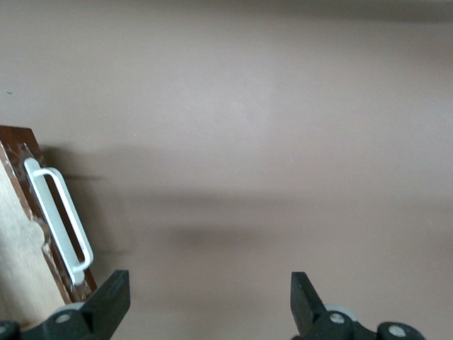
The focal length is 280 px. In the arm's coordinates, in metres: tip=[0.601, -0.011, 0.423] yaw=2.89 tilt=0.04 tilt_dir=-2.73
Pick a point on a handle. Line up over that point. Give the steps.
Handle: pixel (60, 216)
Going straight down, the gripper lands at: (215, 170)
Gap right in the image ≈ -0.247 m
Gap up in the image ≈ -0.052 m
Image right, in the arm's axes = (cos(yaw), sin(yaw)) = (cos(2.89), sin(2.89)) = (-0.969, 0.249)
Image up, in the arm's axes = (-sin(yaw), cos(yaw)) = (-0.249, -0.969)
Move = gap right × image right + gap up × image up = -0.247 × (-0.969, 0.249) + (-0.052) × (-0.249, -0.969) = (0.252, -0.011) m
New position = tip + move = (0.601, -0.011) + (0.252, -0.011) = (0.853, -0.022) m
Length of the move = √(0.252² + (-0.011)²) = 0.252 m
Lined up before moving (within 0.02 m)? 0.252 ≥ 0.02, so no
